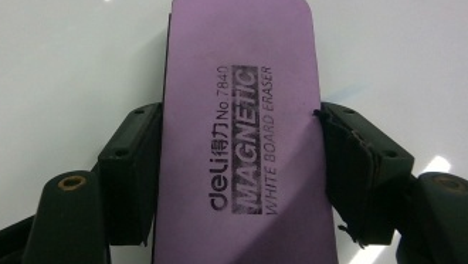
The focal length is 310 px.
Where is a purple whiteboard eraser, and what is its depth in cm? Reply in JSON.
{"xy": [246, 226], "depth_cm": 7.7}
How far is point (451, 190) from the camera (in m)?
0.060
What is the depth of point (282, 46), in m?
0.096
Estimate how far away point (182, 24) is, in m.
0.096
